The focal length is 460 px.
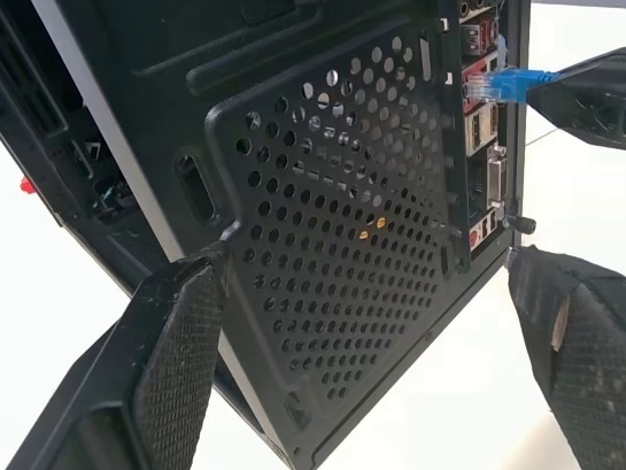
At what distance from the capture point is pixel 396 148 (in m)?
0.165

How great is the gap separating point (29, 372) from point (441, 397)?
241 mm

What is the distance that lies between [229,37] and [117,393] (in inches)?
3.44

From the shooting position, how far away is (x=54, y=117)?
0.353m

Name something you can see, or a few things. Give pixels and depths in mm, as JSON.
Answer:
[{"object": "perforated grille", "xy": [333, 220], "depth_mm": 154}]

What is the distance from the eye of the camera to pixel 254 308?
0.464 ft

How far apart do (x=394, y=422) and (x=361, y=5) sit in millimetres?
176

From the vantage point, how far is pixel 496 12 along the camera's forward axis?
0.184 metres

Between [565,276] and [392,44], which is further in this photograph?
[392,44]

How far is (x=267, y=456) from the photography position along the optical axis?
21.3 cm

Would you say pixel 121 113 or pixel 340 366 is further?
pixel 340 366

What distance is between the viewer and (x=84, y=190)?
383mm

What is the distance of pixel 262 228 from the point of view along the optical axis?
136 millimetres

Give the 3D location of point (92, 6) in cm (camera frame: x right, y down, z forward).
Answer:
(-4.5, -4.7, 9.2)

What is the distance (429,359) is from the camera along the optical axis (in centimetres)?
23.3

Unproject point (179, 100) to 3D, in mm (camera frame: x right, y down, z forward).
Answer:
(-32, -32, 109)

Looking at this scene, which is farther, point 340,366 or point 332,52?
point 340,366
